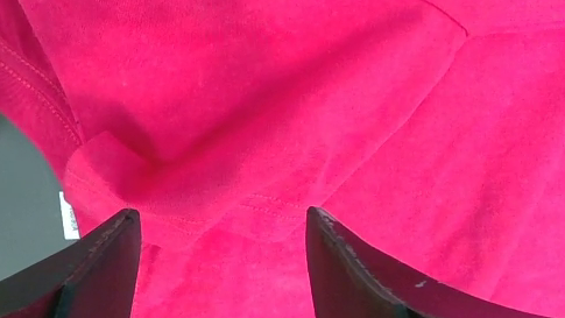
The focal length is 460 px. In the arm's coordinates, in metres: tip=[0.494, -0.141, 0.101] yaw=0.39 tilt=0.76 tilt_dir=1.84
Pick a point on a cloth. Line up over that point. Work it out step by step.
Cloth: pixel (224, 56)
Spot straight below the gripper: (210, 192)
Gap right in the picture ≈ 0.009 m
Gap up in the picture ≈ 0.060 m
Picture right, in the arm's axes = (cos(yaw), sin(yaw)) = (cos(0.39), sin(0.39)) = (0.925, 0.380)
Picture up, in the arm's axes = (-sin(yaw), cos(yaw)) = (-0.380, 0.925)
Move = gap right × picture right + gap up × picture up = 0.009 × (0.925, 0.380) + 0.060 × (-0.380, 0.925) = (-0.014, 0.059) m
New position = tip + move = (0.494, -0.141) + (-0.014, 0.059) = (0.480, -0.082) m
Length of the move = √((-0.014)² + 0.059²) = 0.061 m
Lined up already (within 0.02 m)? 0.061 ≥ 0.02, so no
